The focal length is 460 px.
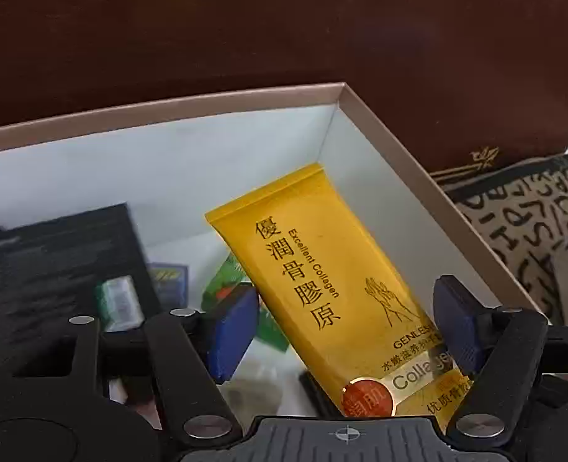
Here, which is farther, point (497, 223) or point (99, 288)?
point (497, 223)

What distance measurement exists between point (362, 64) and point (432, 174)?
17.5cm

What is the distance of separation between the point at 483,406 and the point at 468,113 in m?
0.360

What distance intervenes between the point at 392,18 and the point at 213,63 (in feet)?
0.385

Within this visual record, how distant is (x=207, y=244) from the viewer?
0.315 metres

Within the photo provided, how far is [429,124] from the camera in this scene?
1.190 feet

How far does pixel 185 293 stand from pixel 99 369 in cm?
20.4

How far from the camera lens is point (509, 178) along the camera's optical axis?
442 millimetres

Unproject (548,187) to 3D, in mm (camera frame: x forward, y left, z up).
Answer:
(458, -294, 43)

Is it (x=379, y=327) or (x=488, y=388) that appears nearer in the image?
(x=488, y=388)

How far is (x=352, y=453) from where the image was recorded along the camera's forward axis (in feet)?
0.192

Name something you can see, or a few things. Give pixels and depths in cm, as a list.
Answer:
- yellow tube [326, 281]: 14.3 cm
- box [388, 138]: 25.5 cm

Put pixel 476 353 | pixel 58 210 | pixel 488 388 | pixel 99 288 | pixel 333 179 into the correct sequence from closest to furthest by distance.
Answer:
pixel 488 388, pixel 476 353, pixel 99 288, pixel 58 210, pixel 333 179

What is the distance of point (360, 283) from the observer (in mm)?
142

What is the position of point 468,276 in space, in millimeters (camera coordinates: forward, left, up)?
(224, -93, -25)

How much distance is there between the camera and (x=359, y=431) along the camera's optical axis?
6.4 centimetres

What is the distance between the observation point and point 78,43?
0.635 feet

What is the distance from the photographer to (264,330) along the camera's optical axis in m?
0.282
